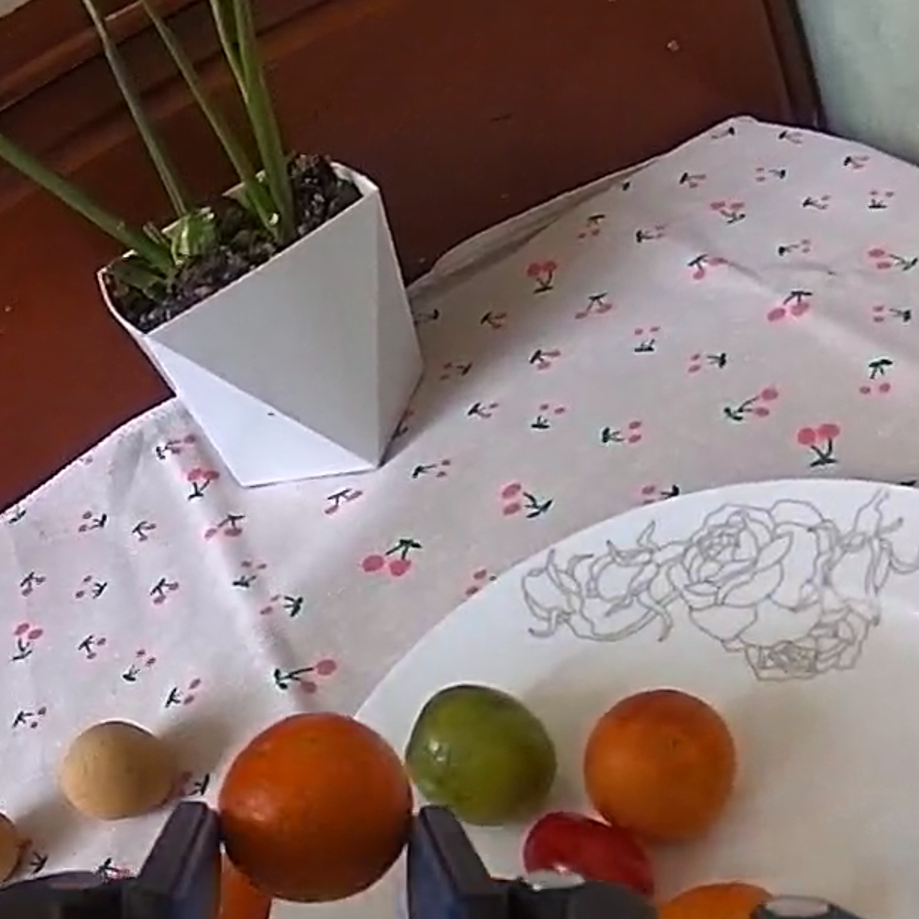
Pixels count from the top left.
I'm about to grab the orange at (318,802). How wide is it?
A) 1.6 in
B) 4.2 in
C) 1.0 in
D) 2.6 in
C)

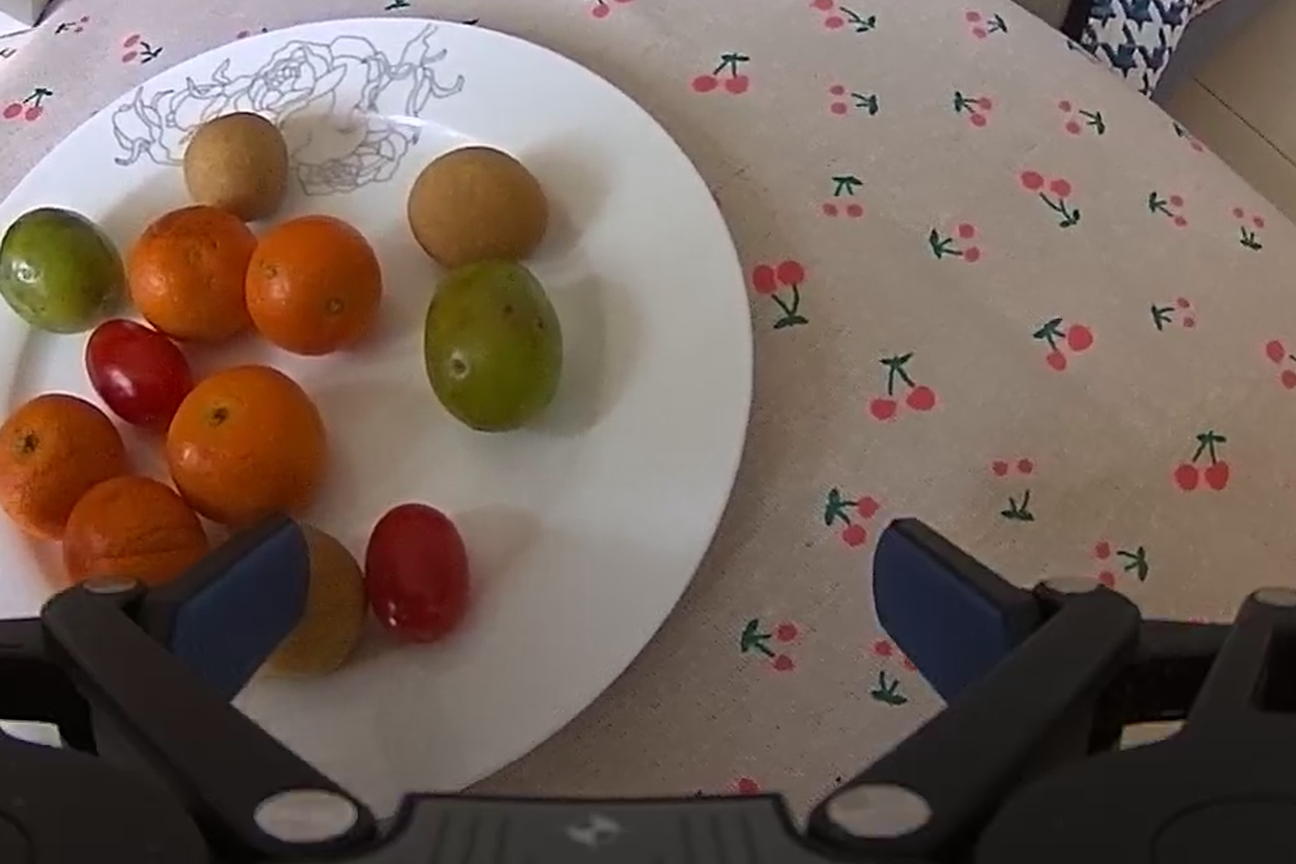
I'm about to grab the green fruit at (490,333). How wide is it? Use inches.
1.0 in

